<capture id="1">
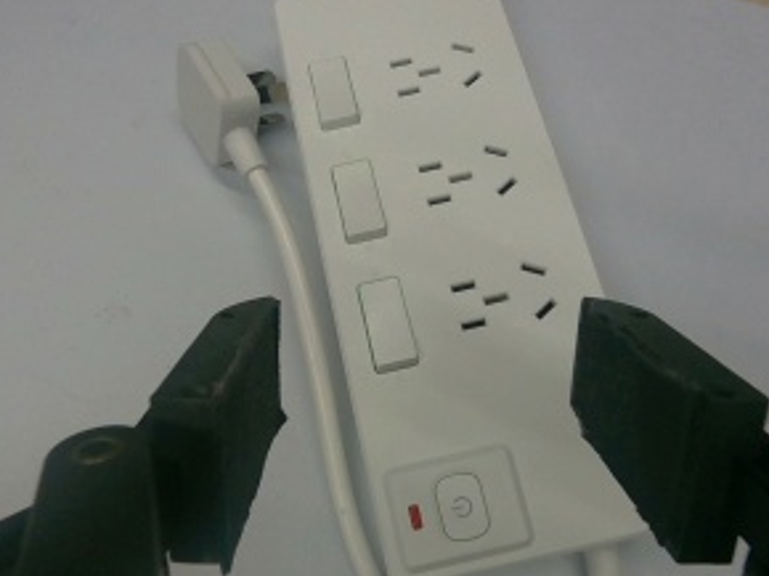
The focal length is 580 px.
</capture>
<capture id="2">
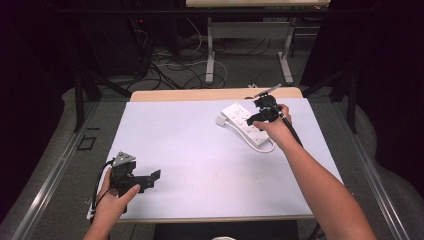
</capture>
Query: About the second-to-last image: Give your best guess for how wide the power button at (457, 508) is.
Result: 0.012 m
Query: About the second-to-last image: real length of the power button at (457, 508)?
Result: 0.017 m
